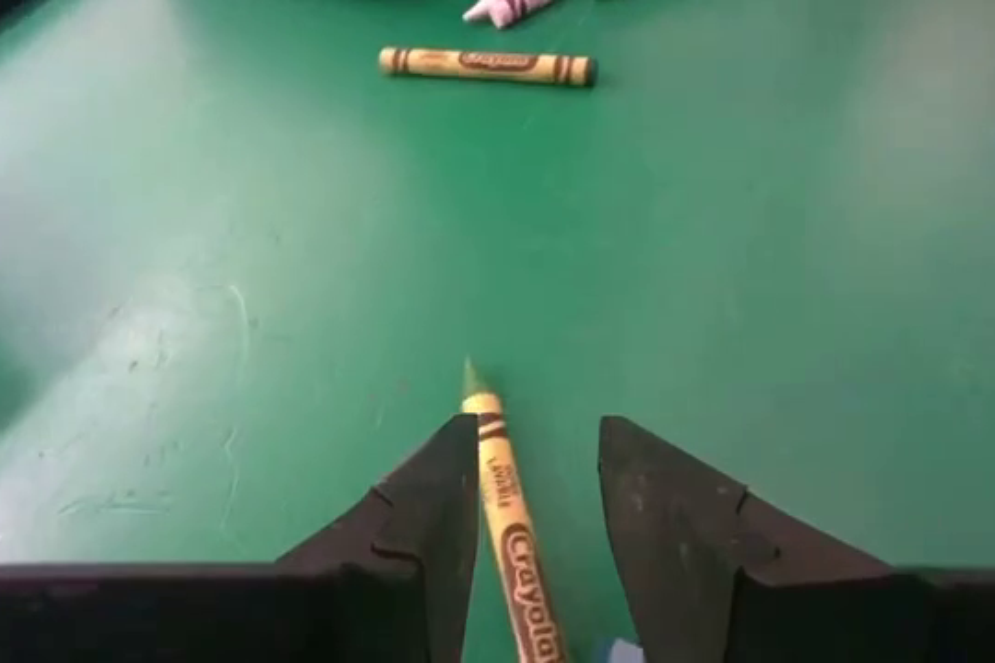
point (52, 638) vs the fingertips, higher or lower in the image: Lower.
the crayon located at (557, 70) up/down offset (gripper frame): Up by 2.8 inches.
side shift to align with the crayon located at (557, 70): Right by 0.5 inches.
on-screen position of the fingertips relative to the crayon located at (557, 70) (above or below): Below.
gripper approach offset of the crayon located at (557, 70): 4.6 inches.
